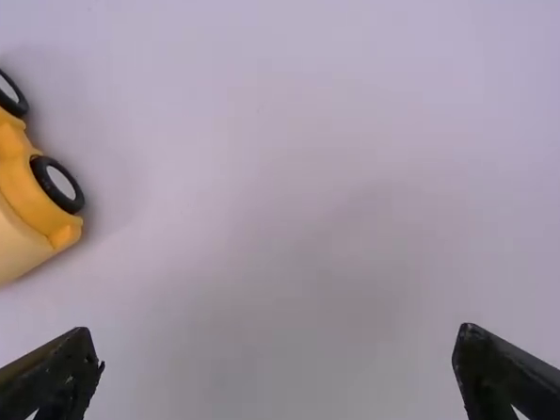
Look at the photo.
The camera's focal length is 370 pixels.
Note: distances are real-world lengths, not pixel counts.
How long would a straight line from the spot at x=20, y=327 to the spot at x=472, y=186 be?
8.5 inches

I want to know how far the spot at x=219, y=268 is from the camera.
6.5 inches

What's the range from the camera to the spot at x=20, y=327?
6.2 inches

Can you tell how far the spot at x=540, y=273 is from the camera?
7.0 inches

So how far away from us is the spot at x=472, y=186 in this picture?
7.0 inches

Guess how far the spot at x=309, y=411 is from the lens.
6.5 inches

